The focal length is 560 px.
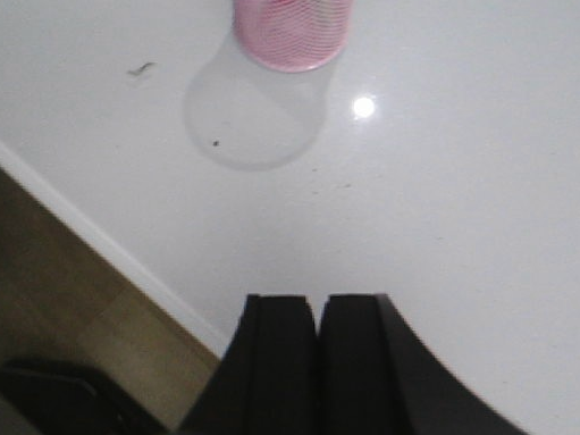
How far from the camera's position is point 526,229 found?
13.47 inches

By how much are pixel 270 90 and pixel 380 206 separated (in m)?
0.107

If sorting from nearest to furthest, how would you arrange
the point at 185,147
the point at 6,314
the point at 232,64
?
1. the point at 185,147
2. the point at 232,64
3. the point at 6,314

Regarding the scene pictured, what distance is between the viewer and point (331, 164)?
1.158 ft

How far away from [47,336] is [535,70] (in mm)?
923

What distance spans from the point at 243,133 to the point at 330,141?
0.057 m

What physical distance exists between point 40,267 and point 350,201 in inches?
34.48

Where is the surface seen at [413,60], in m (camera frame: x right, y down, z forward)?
(0.086, -0.109, 0.383)

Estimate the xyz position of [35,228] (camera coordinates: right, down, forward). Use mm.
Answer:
(-476, 20, 1075)

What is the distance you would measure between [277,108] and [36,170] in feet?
0.499

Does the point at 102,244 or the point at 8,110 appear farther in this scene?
the point at 8,110

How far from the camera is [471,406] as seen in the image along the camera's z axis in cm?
8.0

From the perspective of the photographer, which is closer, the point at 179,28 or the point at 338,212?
the point at 338,212

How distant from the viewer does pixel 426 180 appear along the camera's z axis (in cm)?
35.2

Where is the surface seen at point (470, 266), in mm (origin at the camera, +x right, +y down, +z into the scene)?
(107, 29, 332)

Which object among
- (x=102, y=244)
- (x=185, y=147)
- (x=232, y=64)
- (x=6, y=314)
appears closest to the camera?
(x=102, y=244)

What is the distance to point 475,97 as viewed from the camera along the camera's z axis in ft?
1.231

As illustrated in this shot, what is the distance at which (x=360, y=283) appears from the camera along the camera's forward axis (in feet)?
1.071

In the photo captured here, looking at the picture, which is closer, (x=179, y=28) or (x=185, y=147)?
(x=185, y=147)

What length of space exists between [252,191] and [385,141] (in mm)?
93

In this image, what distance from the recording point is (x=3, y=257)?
1.064m

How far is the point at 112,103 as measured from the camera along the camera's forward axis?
0.361 meters

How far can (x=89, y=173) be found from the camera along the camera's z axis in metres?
0.344
